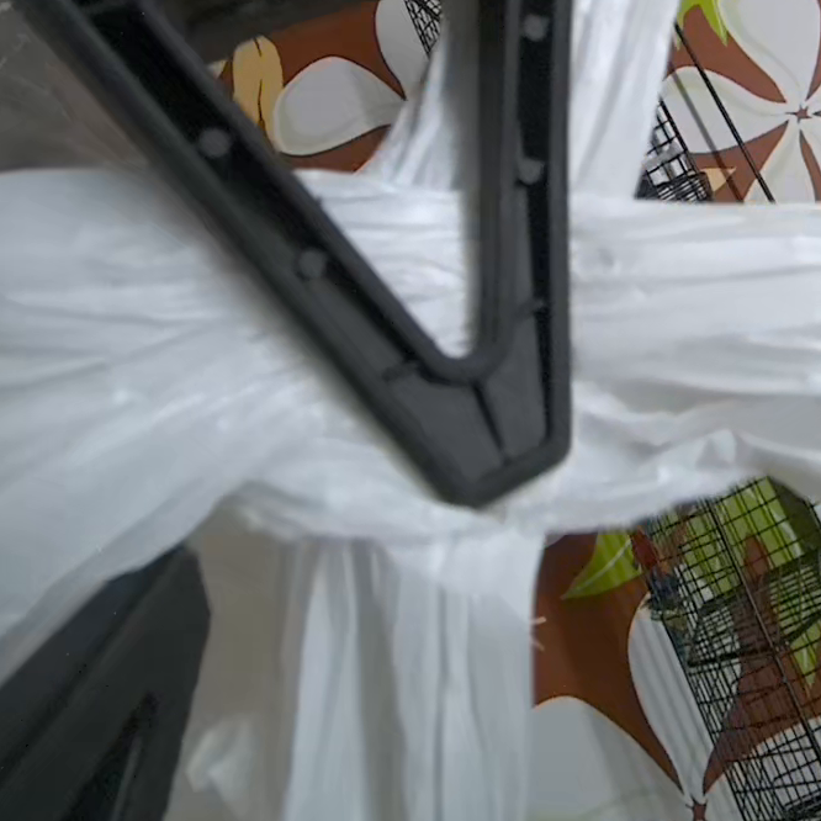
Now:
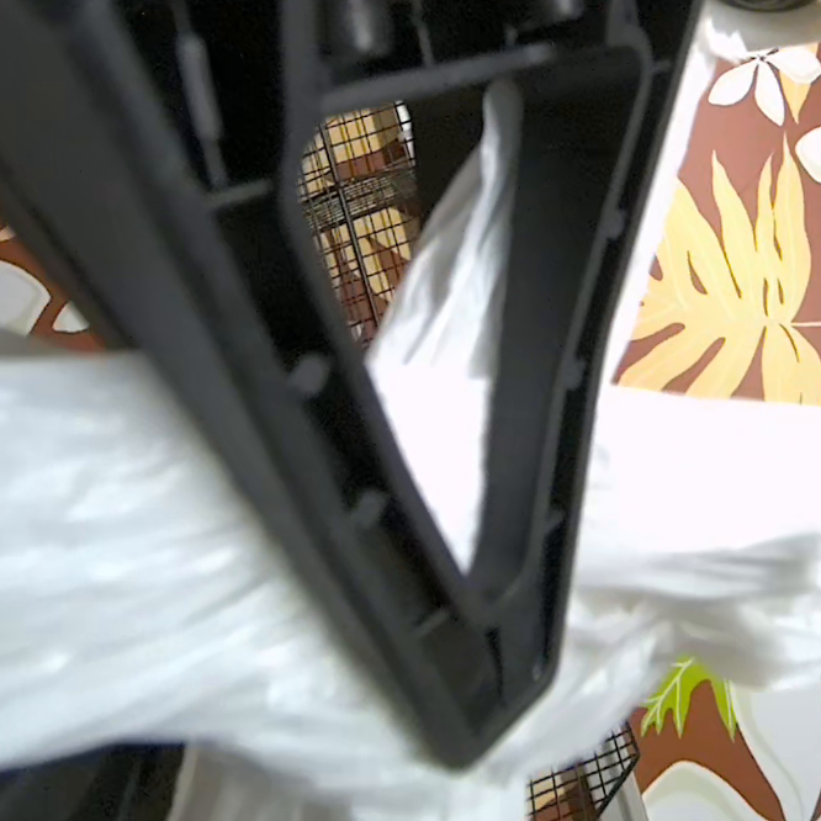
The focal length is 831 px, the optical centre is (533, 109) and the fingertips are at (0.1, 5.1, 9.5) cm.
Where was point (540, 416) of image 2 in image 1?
[493, 206]
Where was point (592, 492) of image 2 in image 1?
[588, 288]
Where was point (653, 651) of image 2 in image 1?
[704, 454]
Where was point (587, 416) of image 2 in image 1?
[555, 210]
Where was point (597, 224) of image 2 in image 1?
[506, 24]
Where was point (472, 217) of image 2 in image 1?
[435, 66]
